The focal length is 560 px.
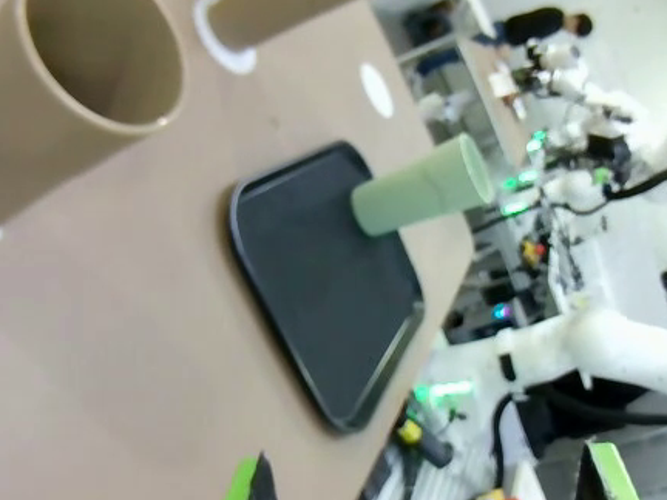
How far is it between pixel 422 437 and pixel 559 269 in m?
1.877

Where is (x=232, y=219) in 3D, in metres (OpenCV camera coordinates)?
(-0.085, -0.025, 0.468)

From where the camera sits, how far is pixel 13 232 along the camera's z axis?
300mm

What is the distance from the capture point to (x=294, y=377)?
49.1 centimetres

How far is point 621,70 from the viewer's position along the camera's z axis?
418.3 centimetres

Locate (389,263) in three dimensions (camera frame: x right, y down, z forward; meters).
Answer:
(0.074, 0.017, 0.745)

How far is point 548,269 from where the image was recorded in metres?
2.434

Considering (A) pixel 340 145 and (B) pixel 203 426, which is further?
(A) pixel 340 145

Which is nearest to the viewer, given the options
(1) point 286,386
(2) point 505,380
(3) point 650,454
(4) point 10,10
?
(4) point 10,10

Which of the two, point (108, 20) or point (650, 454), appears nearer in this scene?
point (108, 20)

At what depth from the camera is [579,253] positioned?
245.8 cm

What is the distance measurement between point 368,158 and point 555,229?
6.953 feet

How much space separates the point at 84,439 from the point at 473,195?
48.4 centimetres

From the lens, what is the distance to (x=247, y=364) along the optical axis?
44.5 cm

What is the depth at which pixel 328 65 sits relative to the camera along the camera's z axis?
0.788 m

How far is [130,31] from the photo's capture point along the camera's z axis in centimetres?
23.3

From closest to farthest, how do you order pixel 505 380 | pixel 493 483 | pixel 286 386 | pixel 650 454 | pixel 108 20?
pixel 108 20 → pixel 286 386 → pixel 505 380 → pixel 493 483 → pixel 650 454

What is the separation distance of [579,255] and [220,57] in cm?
228.9

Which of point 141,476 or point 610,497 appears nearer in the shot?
point 610,497

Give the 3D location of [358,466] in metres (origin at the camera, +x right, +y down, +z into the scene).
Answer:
(0.023, 0.212, 0.524)

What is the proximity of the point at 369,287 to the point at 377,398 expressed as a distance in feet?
0.486

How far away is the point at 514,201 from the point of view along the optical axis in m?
2.408

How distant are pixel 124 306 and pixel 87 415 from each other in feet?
0.267
